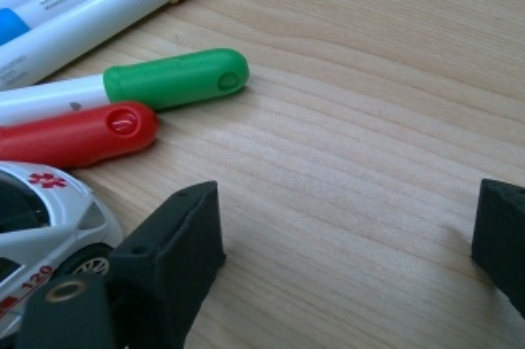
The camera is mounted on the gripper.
Please work out how wide the green-capped marker near (190, 78) is. (in mm) Just the number.
Answer:
16
Okay, and how long is the green-capped marker near (190, 78) in mm? Just the number.
Answer:
47
How far would I have to move to get from the car near (47, 227) to the green-capped marker near (190, 78) in a straight line in mm? Just the number.
Answer:
63
